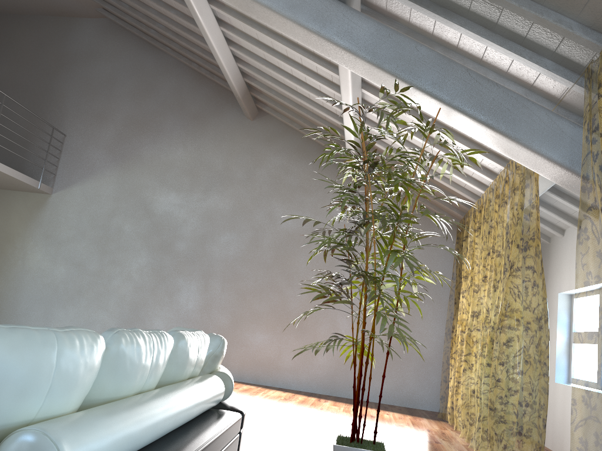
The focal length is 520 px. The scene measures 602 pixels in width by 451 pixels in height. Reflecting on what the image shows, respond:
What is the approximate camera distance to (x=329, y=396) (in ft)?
24.3

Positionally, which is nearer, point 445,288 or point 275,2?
point 275,2

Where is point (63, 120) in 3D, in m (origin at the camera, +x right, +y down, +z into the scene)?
(-4.07, -1.81, 8.94)

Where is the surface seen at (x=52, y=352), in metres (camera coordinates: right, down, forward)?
(-0.45, 0.23, 0.94)

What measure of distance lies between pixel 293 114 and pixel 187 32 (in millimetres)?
1859

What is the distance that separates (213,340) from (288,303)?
221 inches

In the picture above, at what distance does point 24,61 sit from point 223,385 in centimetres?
931

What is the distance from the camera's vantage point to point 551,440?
5.38 meters

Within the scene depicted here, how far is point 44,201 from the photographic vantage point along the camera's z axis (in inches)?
341

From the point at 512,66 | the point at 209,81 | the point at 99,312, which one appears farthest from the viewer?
the point at 209,81

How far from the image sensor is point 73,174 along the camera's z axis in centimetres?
871

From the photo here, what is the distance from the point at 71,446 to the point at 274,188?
7418mm

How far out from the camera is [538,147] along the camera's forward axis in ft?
11.0

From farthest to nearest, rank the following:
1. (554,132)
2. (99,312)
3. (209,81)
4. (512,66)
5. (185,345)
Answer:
1. (209,81)
2. (99,312)
3. (512,66)
4. (554,132)
5. (185,345)

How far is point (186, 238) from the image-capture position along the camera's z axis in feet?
27.0

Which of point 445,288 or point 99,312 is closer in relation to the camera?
point 445,288

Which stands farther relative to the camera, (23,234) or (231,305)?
(23,234)

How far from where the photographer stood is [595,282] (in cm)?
910

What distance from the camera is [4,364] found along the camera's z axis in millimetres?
852

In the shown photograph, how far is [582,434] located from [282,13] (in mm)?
8273

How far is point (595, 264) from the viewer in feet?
30.1

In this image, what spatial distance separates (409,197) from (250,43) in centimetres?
371

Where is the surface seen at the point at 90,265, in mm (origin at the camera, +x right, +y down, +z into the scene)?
(-3365, 643, 8323)
